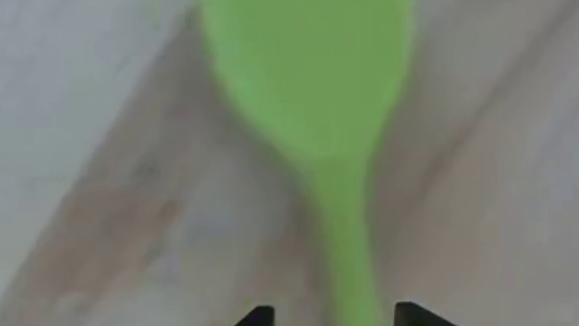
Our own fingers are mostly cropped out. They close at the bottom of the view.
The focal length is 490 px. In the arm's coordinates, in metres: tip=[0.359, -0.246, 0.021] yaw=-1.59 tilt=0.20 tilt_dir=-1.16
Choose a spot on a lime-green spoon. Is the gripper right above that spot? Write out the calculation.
Lime-green spoon: pixel (319, 65)
Where the gripper would land: (309, 287)
Error right in the image ≈ -0.001 m
Error up in the image ≈ 0.055 m
Image right, in the arm's axes = (cos(yaw), sin(yaw)) = (cos(-1.59), sin(-1.59)) = (-0.019, -1.000)
Image up, in the arm's axes = (-sin(yaw), cos(yaw)) = (1.000, -0.019)
Move = error right * image right + error up * image up = -0.001 * (-0.019, -1.000) + 0.055 * (1.000, -0.019) = (0.055, 0.000) m
New position = tip + move = (0.359, -0.246) + (0.055, 0.000) = (0.414, -0.246) m
Length of the move = sqrt(0.055^2 + 0.000^2) = 0.055 m
Lined up (within 0.02 m)? 0.055 >= 0.02, so no
